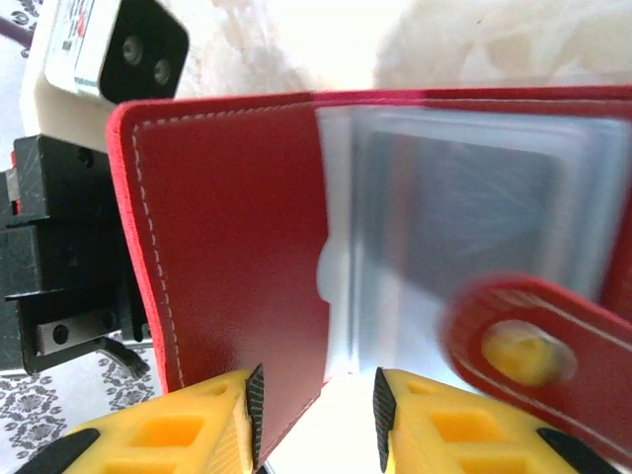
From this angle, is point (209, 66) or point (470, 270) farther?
point (209, 66)

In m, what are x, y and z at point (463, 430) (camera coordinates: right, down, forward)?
(0.027, 0.035, 0.070)

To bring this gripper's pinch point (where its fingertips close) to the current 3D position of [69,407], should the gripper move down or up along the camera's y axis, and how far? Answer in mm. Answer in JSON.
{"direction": "down", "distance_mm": 221}

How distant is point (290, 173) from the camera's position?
10.5cm

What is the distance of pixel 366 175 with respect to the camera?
123 mm

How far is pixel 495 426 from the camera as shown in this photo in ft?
0.213

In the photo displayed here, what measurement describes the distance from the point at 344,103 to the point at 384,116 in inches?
0.49

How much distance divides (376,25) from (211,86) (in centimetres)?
15.1

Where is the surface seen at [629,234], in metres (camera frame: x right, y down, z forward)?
(0.056, -0.001, 0.069)

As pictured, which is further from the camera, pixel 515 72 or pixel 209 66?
pixel 209 66

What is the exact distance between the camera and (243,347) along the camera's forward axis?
0.101 metres

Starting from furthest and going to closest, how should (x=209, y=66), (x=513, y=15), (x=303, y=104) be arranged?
(x=209, y=66) > (x=303, y=104) > (x=513, y=15)

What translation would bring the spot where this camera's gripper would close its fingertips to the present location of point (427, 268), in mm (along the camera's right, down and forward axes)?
(32, -28, 19)

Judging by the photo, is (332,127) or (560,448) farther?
(332,127)

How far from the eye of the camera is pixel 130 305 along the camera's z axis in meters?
0.132

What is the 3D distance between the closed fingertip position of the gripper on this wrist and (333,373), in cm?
6.8

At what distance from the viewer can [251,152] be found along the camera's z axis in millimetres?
90

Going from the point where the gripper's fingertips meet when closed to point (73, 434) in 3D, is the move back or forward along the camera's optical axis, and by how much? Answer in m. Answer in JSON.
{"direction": "back", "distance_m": 0.031}

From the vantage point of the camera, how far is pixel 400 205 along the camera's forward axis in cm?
11.6

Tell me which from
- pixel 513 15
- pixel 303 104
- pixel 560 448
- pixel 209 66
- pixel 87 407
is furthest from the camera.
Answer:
pixel 87 407

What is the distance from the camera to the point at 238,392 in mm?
76

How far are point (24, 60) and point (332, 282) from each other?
50.5cm

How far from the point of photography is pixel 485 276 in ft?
0.318

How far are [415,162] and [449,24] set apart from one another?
3.4 centimetres

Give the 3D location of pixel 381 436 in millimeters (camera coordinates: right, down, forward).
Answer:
(15, 45, 88)

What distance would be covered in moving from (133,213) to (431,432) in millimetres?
62
